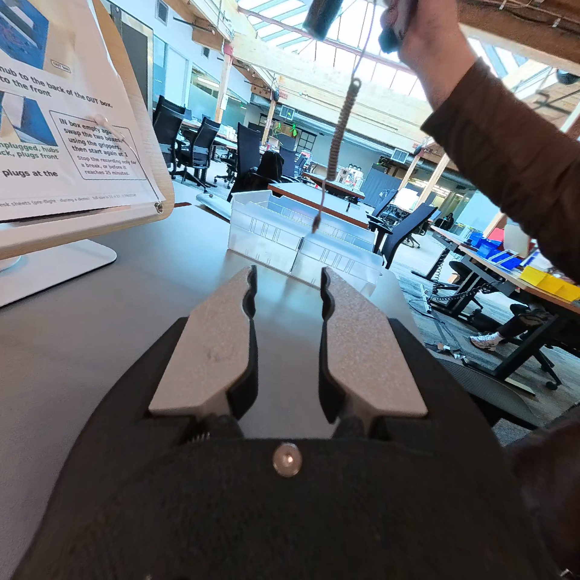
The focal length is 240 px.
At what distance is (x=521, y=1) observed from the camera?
8.828 ft

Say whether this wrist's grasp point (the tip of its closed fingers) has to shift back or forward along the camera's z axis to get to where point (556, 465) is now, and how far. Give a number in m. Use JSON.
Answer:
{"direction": "forward", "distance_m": 0.131}

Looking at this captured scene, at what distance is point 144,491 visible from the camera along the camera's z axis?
0.045 m

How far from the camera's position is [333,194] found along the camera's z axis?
2.897m

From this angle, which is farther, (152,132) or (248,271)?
(152,132)

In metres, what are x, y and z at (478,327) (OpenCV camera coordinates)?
(2.122, 0.416, 2.737)

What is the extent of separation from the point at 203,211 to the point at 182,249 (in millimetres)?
250

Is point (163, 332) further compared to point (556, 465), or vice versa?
point (556, 465)

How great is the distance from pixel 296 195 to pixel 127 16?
46.42 inches

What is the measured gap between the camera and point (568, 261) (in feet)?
1.049

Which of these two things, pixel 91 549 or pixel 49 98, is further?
pixel 49 98

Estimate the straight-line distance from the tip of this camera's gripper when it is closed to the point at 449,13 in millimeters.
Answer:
427

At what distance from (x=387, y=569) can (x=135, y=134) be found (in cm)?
37.5

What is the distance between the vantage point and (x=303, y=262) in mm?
446

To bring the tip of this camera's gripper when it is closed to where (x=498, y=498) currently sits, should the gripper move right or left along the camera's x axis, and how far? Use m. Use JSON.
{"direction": "right", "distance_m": 0.041}

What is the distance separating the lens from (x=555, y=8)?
2.680 meters

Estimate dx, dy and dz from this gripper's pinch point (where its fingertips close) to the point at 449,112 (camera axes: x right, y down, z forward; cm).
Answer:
(22.6, -23.7, 19.3)

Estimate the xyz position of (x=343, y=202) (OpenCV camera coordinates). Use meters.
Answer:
(0.519, -0.859, 2.382)

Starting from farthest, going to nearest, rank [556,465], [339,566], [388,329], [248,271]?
[556,465], [248,271], [388,329], [339,566]

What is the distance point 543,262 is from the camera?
2922mm

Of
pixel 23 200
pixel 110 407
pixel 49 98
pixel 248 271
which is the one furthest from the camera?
pixel 49 98

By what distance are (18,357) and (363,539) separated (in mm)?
257

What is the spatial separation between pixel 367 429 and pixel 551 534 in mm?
385

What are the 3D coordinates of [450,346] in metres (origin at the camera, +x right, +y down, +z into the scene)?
(1.447, 0.508, 2.193)

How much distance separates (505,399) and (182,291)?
60.9cm

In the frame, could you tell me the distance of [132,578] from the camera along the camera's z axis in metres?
0.037

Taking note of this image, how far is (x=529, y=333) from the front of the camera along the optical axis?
2330mm
